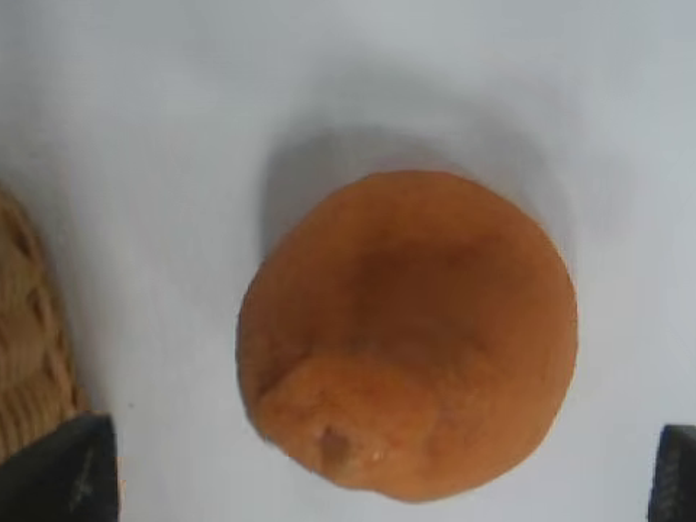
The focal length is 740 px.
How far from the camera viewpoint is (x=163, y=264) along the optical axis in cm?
23.2

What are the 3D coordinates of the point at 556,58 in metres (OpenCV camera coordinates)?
(0.052, -0.051, 0.185)

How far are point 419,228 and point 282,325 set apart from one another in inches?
1.52

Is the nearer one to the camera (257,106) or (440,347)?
(440,347)

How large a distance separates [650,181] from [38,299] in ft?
0.57

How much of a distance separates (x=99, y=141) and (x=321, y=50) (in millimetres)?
75

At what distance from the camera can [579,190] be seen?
0.19 meters

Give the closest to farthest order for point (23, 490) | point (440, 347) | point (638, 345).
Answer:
point (23, 490)
point (440, 347)
point (638, 345)

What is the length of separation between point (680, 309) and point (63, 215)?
18.3 centimetres

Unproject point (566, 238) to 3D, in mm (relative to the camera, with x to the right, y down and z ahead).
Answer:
(58, -6, 194)

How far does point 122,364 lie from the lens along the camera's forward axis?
0.24m

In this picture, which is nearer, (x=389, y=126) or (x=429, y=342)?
(x=429, y=342)

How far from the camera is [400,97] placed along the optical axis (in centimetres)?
19.9

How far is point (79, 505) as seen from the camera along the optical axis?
4.24 inches

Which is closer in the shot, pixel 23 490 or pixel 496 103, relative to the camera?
pixel 23 490

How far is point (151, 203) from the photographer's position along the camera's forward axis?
22.8 cm

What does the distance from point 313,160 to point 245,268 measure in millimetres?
40

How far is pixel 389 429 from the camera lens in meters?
0.15

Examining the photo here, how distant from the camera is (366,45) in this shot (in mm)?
199

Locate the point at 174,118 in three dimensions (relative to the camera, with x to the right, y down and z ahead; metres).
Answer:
(-0.050, -0.041, 0.220)

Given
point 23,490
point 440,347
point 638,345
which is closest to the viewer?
point 23,490

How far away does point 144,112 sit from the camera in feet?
0.73

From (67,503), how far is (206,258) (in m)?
0.13
